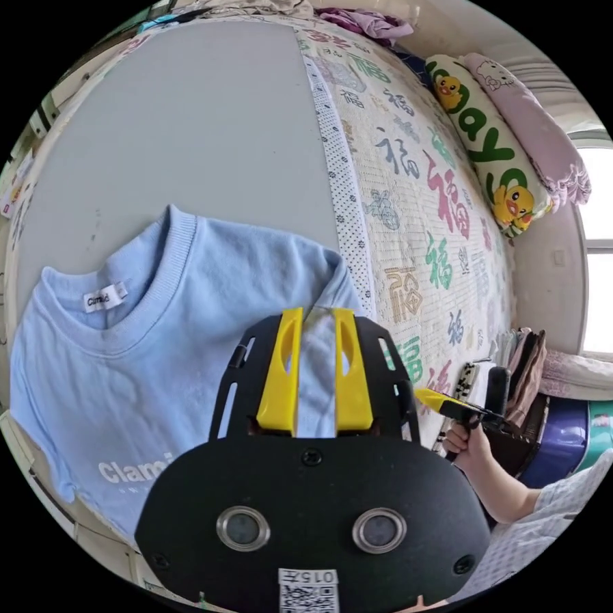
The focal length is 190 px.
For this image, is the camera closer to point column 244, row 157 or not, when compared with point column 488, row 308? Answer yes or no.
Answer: Yes
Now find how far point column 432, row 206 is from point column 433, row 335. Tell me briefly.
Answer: roughly 9.5 inches
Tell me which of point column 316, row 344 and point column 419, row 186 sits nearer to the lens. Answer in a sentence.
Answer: The closer one is point column 316, row 344.
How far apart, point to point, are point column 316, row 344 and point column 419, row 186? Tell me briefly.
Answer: Straight line: 13.2 inches.
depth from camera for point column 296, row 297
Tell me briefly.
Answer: Somewhere near 6.8 inches.
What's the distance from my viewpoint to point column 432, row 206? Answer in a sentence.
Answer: It's 11.2 inches away.
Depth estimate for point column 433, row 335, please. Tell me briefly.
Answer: Roughly 11.0 inches from the viewpoint.
